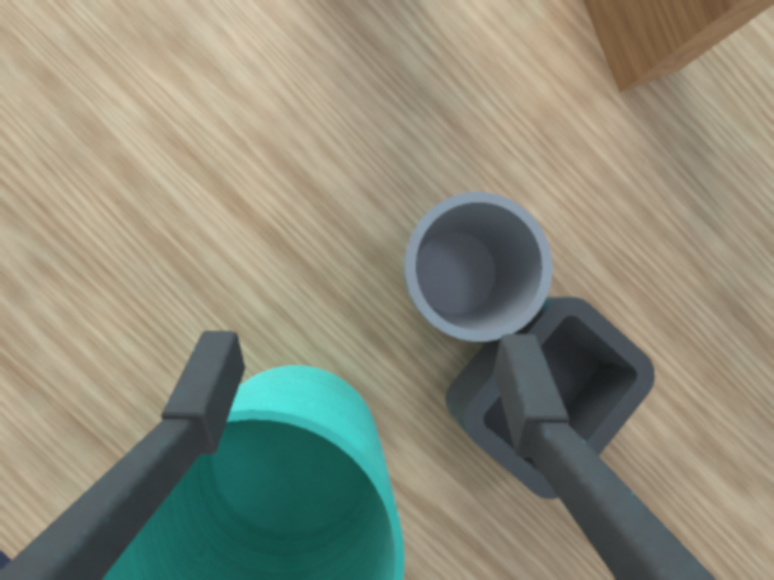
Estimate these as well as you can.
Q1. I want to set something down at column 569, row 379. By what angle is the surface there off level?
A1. 0°

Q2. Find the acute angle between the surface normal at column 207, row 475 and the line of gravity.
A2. 87°

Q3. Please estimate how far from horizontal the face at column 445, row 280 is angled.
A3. 0°

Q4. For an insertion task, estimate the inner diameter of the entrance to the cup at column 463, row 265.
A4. 0.056 meters

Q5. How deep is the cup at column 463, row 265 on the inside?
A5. 0.047 meters

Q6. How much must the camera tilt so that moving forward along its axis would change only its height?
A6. 5°

